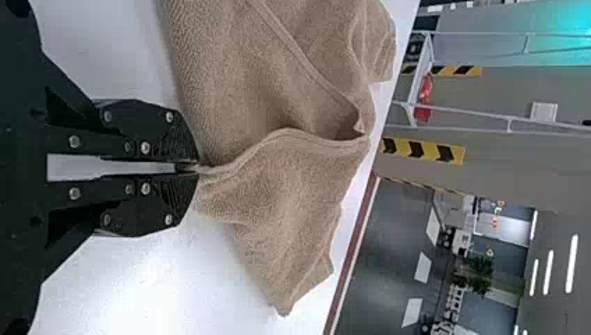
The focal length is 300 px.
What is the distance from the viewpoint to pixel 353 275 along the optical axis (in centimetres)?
311.4

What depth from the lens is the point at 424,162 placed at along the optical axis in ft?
7.267

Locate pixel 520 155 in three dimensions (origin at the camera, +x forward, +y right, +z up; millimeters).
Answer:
(1773, 1303, 62)

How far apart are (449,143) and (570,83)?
0.745m

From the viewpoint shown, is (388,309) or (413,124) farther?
(388,309)

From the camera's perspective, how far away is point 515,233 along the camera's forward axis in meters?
11.637

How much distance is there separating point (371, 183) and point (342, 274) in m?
0.908

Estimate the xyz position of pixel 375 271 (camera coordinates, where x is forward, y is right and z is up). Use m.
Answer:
(3.746, 0.938, -1.305)

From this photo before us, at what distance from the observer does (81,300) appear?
7.63 inches

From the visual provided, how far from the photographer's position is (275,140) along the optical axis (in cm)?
26.3

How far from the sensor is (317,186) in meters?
0.322

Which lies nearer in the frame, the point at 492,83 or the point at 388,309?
the point at 492,83

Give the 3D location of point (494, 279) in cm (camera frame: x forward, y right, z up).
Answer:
(1151.6, 745.3, -436.1)

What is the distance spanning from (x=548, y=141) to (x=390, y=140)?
0.905m

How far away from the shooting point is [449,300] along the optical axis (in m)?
11.985

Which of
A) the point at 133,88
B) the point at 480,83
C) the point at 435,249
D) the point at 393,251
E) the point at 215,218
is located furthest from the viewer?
the point at 435,249

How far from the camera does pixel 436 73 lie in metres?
2.229

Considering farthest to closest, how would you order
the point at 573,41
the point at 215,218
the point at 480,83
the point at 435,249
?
the point at 435,249 → the point at 480,83 → the point at 573,41 → the point at 215,218

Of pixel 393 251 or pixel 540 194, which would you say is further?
pixel 393 251

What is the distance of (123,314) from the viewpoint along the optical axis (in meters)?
0.217

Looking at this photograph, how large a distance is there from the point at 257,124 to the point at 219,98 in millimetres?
42

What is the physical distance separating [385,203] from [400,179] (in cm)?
89.5

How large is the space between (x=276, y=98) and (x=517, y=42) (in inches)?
89.37
